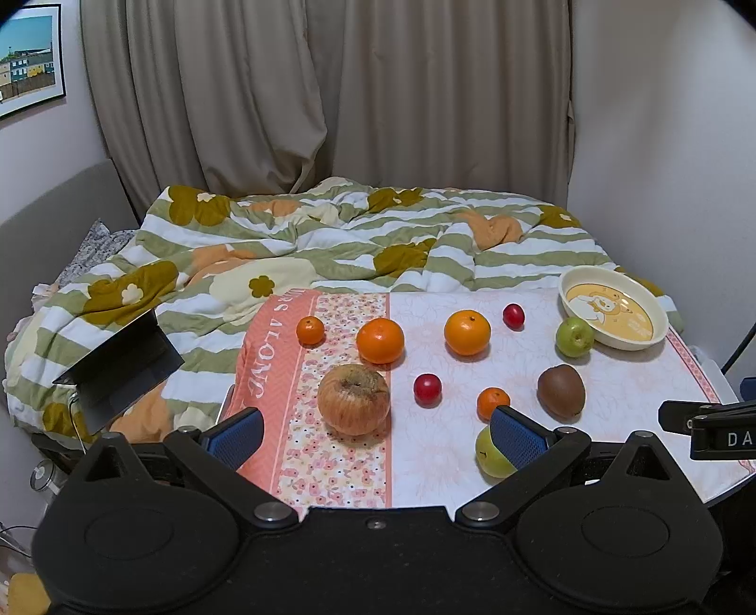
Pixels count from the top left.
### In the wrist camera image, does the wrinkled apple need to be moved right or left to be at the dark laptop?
left

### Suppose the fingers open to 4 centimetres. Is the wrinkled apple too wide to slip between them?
yep

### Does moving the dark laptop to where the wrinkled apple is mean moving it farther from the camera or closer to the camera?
closer

